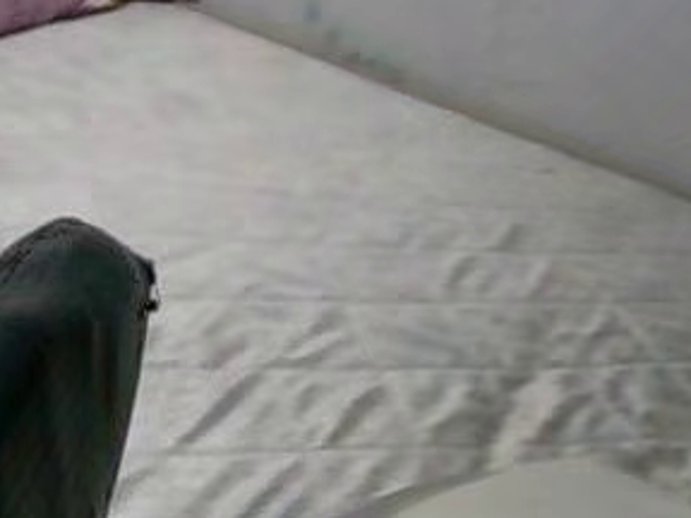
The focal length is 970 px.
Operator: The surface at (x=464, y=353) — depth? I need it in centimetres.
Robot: 82.1 centimetres.
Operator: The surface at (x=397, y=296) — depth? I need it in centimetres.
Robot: 87.7 centimetres.
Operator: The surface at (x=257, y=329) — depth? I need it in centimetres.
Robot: 79.3 centimetres.
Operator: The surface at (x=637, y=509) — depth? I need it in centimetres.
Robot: 48.3 centimetres.
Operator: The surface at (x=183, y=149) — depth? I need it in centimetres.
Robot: 104.5 centimetres.
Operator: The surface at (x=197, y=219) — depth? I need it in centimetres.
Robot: 92.6 centimetres.
